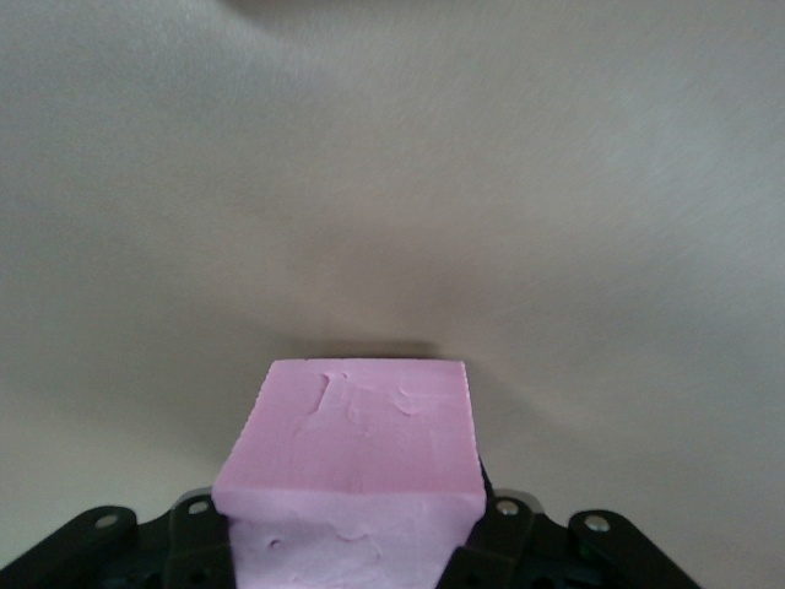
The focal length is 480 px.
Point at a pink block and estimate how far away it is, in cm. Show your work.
Pixel: (347, 487)
Opposite edges: (220, 474), (480, 474)
Apparent span = 480 − 220 = 260 px
Real span ≈ 6.1 cm
Depth = focal length × real span ÷ apparent span = 480 × 6.1 ÷ 260 = 11.3 cm
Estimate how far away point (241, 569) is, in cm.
11.4
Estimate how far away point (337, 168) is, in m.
0.152
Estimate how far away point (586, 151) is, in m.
0.146
